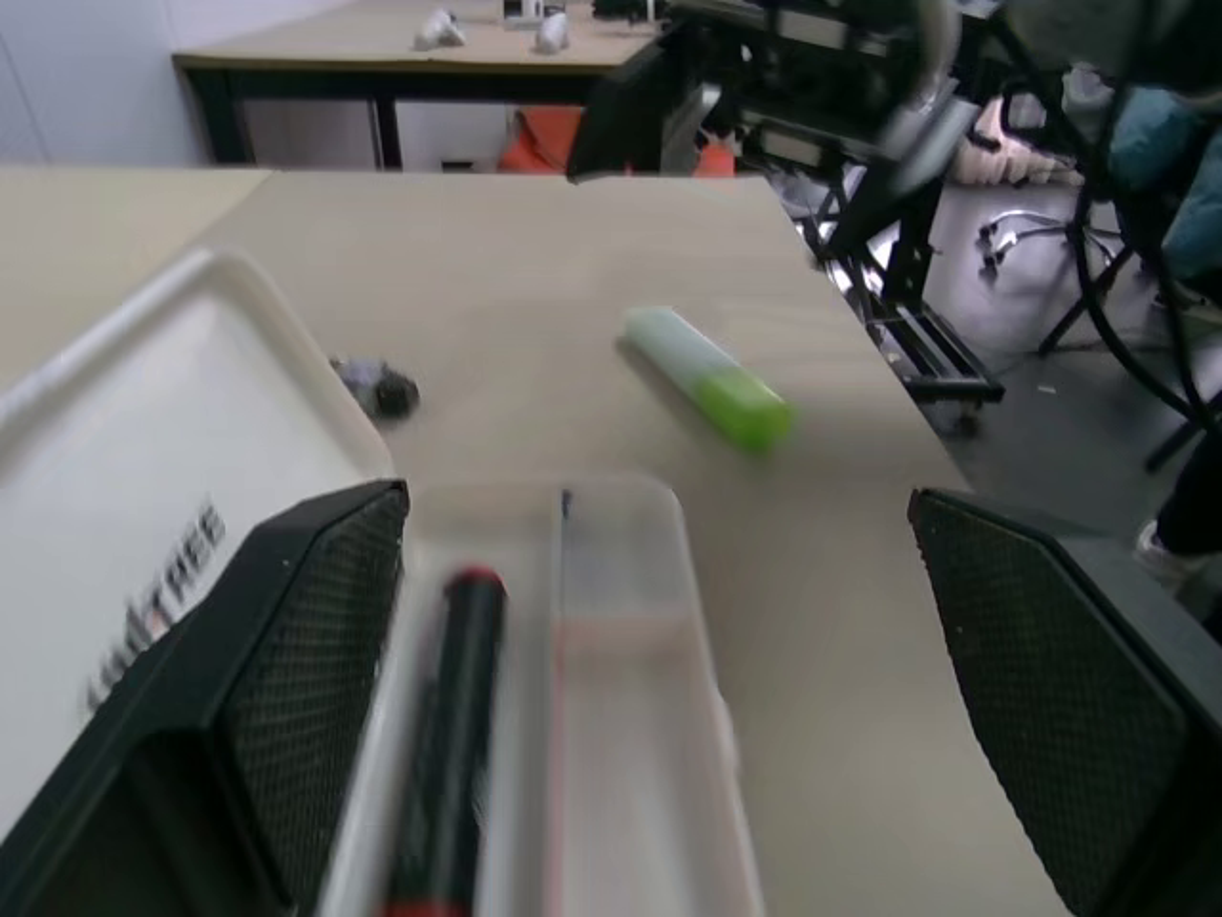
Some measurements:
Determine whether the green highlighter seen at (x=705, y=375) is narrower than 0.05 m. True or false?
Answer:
true
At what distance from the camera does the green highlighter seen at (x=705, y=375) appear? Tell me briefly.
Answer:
From the lens, the green highlighter seen at (x=705, y=375) is about 0.297 m away.
